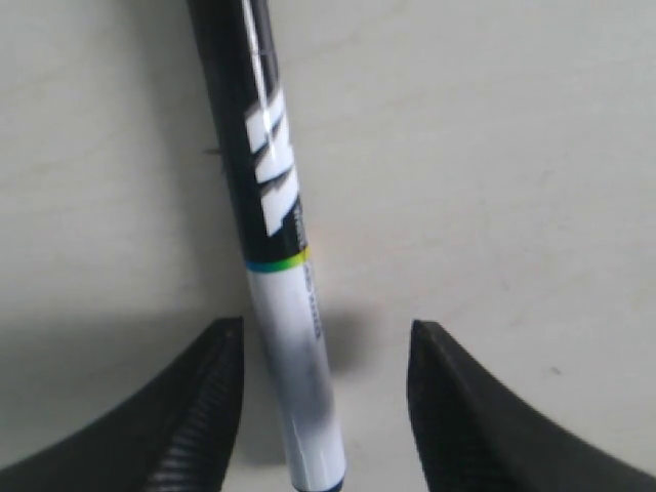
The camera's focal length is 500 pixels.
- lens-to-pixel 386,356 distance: 0.134 meters
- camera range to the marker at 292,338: 0.117 meters
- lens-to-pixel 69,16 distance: 0.103 meters
